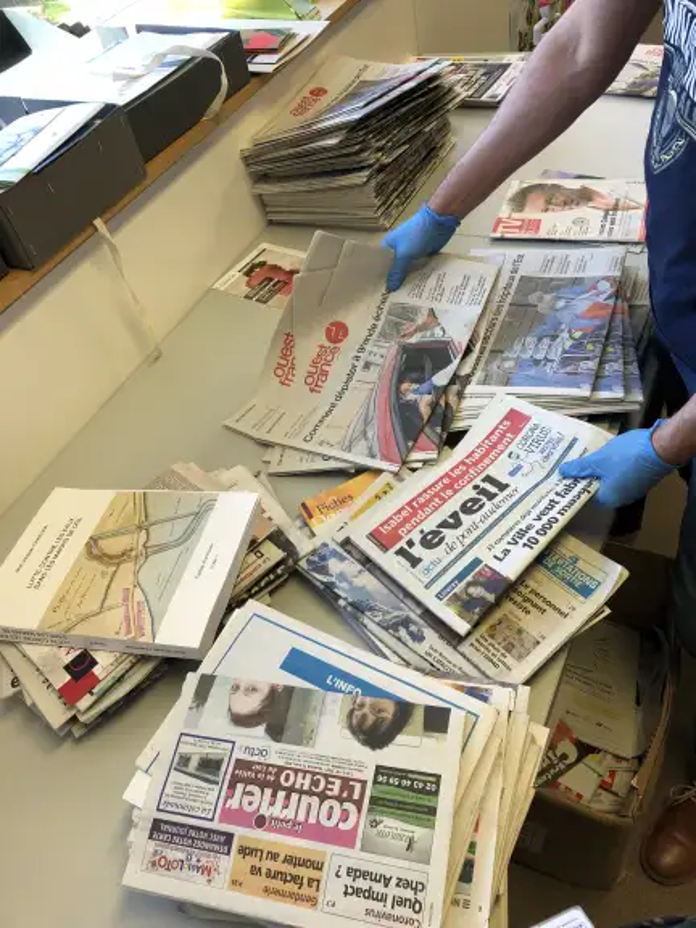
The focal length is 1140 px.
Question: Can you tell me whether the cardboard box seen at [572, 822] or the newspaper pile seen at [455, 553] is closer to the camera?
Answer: The nearer one is the newspaper pile.

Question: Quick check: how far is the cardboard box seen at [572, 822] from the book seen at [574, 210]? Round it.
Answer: Around 0.8 m.

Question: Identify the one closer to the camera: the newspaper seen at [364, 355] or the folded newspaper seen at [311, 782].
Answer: It's the folded newspaper.

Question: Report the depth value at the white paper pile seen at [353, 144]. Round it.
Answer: Depth: 1.5 m.

